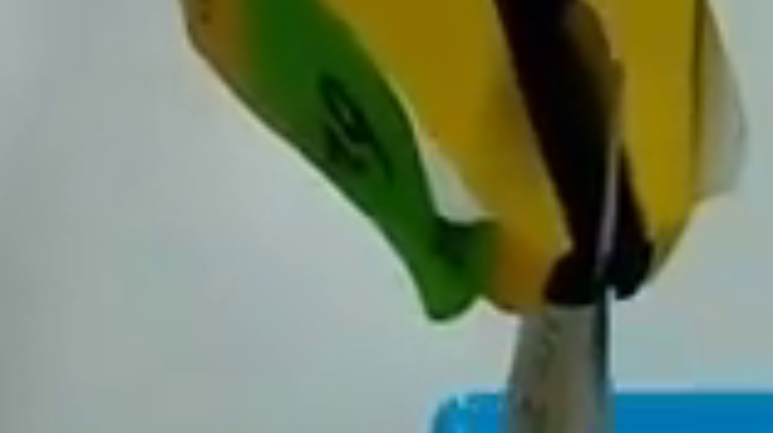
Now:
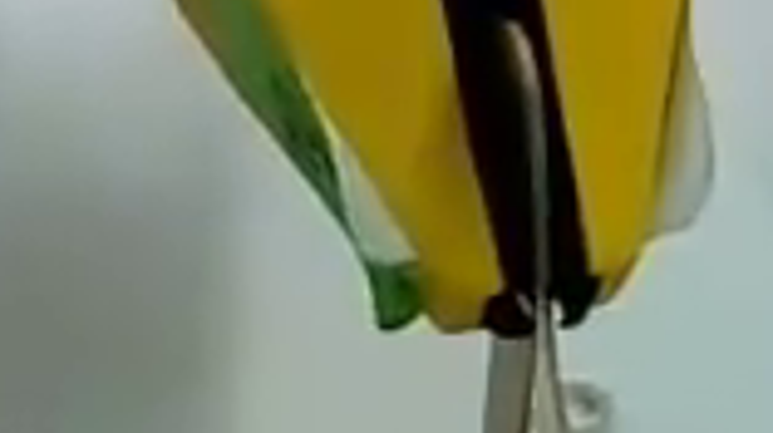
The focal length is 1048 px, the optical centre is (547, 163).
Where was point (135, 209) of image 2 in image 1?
out of view
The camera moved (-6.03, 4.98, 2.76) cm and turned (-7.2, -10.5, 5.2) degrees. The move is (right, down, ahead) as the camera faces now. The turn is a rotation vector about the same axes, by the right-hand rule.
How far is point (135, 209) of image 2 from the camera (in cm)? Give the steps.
Match in image 1: out of view, so can't triangulate
Depth by eye: about 22.3 cm
